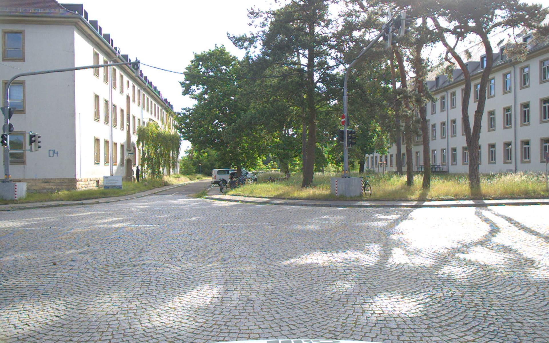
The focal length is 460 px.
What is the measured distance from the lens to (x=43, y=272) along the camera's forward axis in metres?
7.33

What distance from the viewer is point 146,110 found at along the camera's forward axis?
200 ft

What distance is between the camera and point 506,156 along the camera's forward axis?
161 ft

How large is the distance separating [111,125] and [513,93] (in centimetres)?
4001

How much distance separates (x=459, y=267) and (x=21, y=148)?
120 ft

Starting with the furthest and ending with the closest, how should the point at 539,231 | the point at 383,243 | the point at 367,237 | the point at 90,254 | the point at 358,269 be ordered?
the point at 539,231 > the point at 367,237 > the point at 383,243 > the point at 90,254 > the point at 358,269

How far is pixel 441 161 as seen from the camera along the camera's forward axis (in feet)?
210

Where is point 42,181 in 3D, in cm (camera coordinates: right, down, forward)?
(-1693, 86, 3302)

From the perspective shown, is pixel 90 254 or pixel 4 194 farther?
pixel 4 194

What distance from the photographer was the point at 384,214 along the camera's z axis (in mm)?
15855

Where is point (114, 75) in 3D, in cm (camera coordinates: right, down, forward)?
(-1601, -864, 4504)

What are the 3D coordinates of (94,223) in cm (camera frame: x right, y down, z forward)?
(-570, 161, 1428)

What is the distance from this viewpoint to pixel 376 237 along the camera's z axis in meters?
10.8

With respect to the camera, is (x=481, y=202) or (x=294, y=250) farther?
(x=481, y=202)

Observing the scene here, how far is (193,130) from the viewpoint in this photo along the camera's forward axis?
138ft

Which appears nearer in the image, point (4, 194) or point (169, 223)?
point (169, 223)

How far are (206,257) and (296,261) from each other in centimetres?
166

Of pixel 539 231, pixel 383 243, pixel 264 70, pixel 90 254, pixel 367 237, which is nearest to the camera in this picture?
pixel 90 254

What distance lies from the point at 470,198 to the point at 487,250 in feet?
47.3

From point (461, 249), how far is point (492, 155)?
157 ft

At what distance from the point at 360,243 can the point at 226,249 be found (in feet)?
9.62

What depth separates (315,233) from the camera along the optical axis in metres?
11.6

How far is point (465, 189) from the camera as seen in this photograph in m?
23.5
